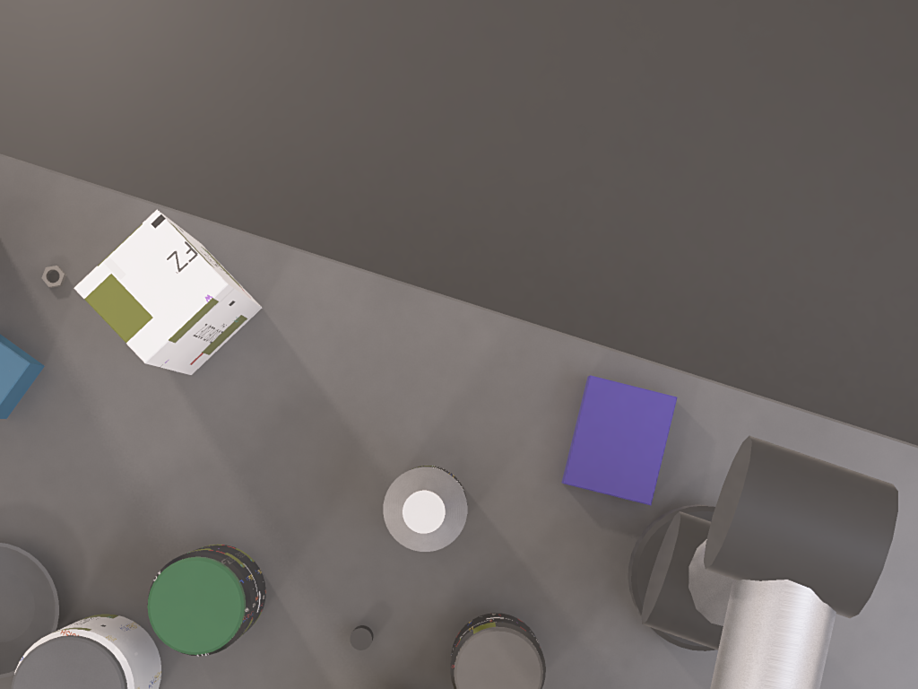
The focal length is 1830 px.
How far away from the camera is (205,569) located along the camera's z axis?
1337 mm

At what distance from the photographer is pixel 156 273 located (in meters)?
1.26

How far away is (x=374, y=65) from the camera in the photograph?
2310 millimetres

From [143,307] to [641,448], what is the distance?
41.7cm

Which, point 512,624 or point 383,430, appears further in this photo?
point 383,430

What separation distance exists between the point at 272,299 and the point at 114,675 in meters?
0.33

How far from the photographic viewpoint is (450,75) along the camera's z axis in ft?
7.58

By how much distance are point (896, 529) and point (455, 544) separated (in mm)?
353

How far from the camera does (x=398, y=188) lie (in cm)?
230.2

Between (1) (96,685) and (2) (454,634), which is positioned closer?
(1) (96,685)

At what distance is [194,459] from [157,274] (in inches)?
9.93

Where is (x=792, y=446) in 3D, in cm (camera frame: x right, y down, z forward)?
(26.7, 8.2, 147.1)

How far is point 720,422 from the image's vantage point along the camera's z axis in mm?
1472

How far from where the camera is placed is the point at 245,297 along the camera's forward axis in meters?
1.37

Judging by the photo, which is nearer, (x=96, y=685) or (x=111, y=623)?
(x=96, y=685)

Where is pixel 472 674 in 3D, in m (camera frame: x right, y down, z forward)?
(0.010, 0.245, 1.362)

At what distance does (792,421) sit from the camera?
4.830 feet
